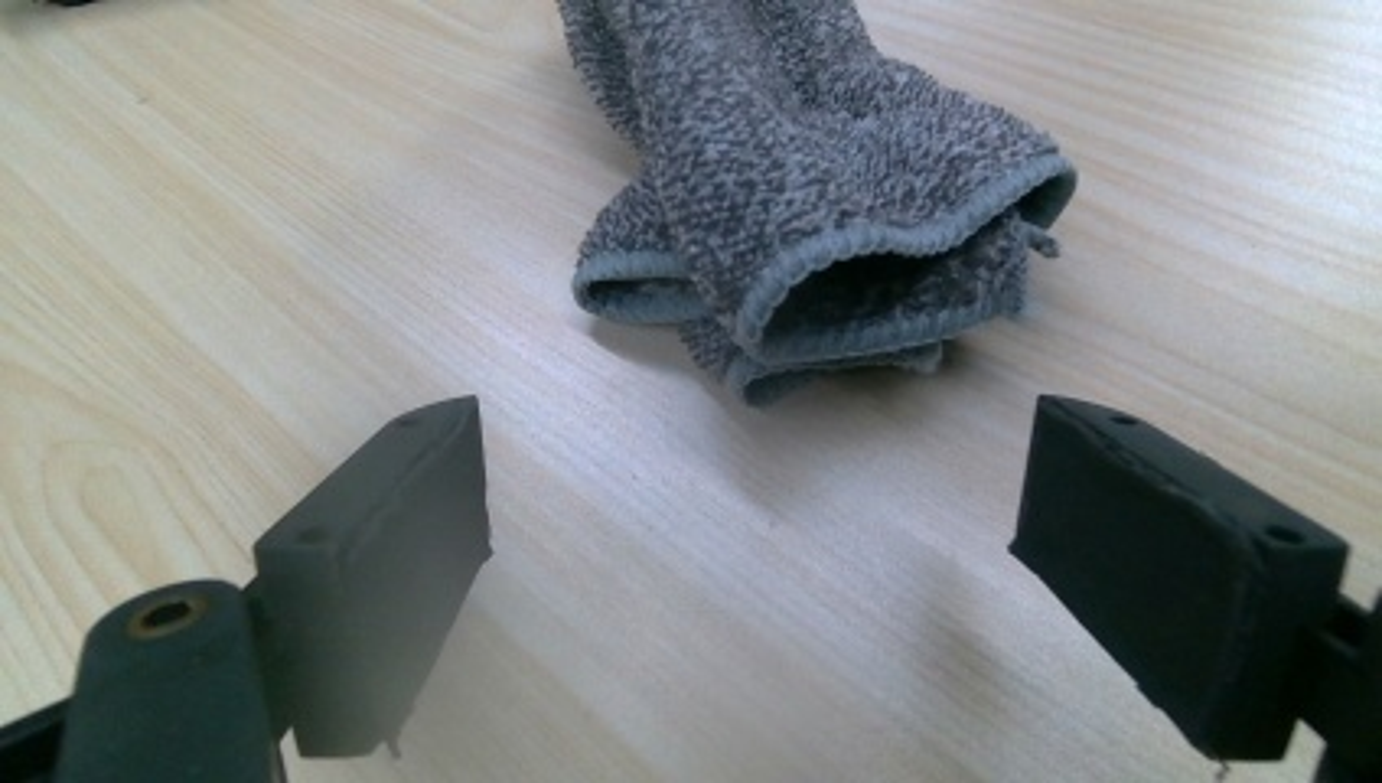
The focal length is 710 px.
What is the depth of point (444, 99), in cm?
20.6
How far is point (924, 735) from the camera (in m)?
0.115
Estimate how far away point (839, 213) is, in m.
0.106
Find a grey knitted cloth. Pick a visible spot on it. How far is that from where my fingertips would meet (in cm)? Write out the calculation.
Where the fingertips would meet: pixel (745, 432), depth ≈ 11.2 cm
Grey knitted cloth: pixel (832, 213), depth ≈ 10.6 cm
Forward = object depth − fingertip depth = 10.6 − 11.2 = -0.6 cm
Right of the fingertips ≈ 1.3 cm
Down from the fingertips ≈ -3.3 cm
Distance = √(forward² + right² + down²) = √((-0.6)² + 1.3² + (-3.3)²) = 3.6 cm
